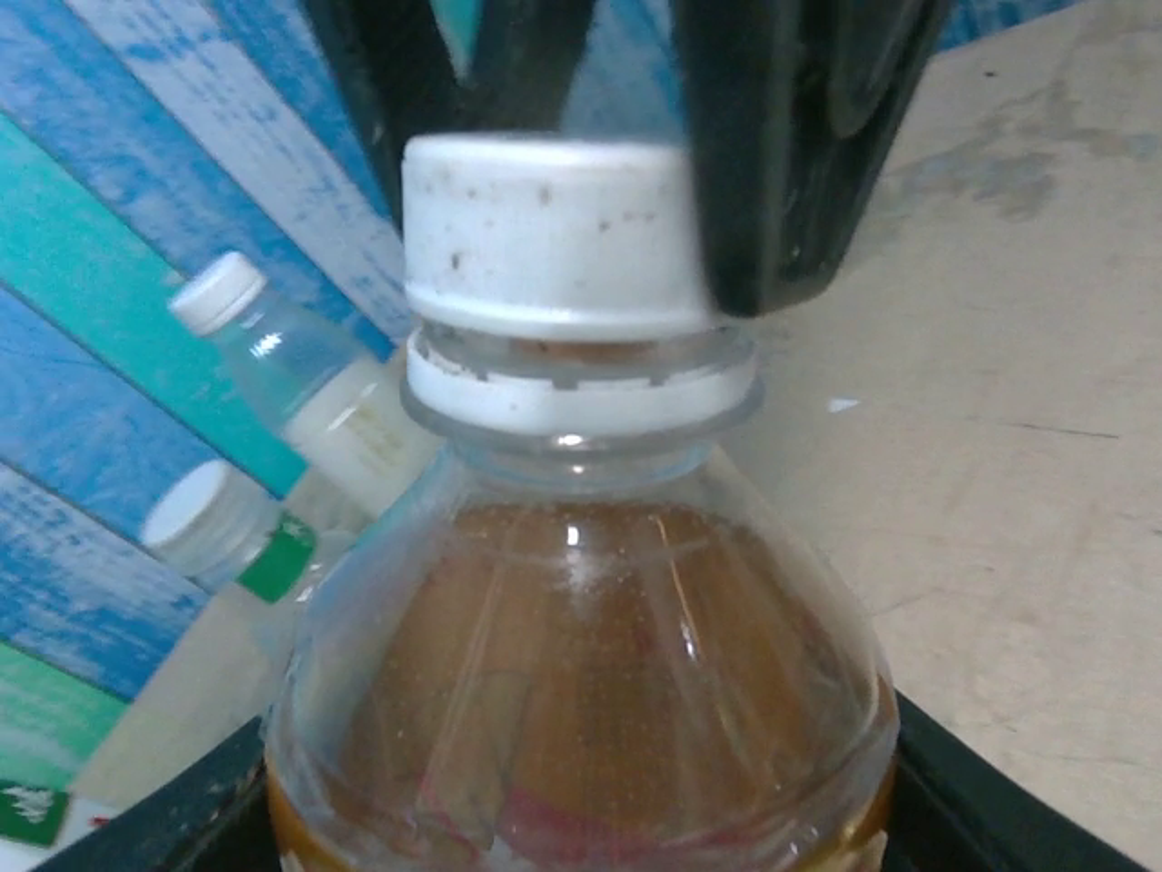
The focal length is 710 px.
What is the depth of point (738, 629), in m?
0.06
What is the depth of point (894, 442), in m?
0.31
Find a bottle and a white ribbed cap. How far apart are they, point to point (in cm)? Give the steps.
Bottle: at (320, 391), depth ≈ 33.9 cm
White ribbed cap: at (563, 240), depth ≈ 4.8 cm
Offset across the image ≈ 12.5 cm
Depth offset = 33.9 - 4.8 = 29.1 cm
Distance = sqrt(offset across the image^2 + depth offset^2) = sqrt(12.5^2 + 29.1^2) = 31.7 cm
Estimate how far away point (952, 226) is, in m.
0.38
